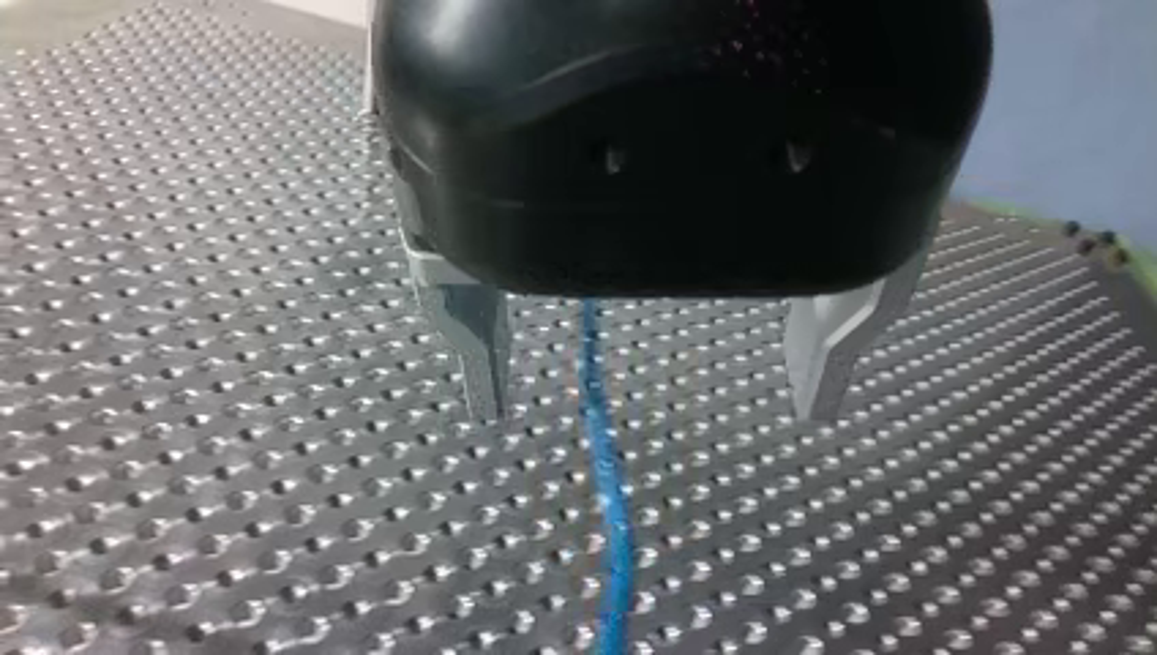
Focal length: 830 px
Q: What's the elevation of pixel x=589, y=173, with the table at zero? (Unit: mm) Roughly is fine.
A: approximately 203 millimetres
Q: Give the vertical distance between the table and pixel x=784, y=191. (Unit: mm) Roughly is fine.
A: approximately 205 millimetres
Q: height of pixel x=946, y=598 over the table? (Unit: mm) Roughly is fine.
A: approximately 0 millimetres
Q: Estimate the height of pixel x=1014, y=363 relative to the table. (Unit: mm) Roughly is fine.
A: approximately 0 millimetres
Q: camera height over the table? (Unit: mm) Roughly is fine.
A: approximately 237 millimetres
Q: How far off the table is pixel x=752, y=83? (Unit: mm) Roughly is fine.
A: approximately 215 millimetres
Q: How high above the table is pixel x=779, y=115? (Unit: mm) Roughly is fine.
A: approximately 212 millimetres
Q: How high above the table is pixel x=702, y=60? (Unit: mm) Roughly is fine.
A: approximately 216 millimetres
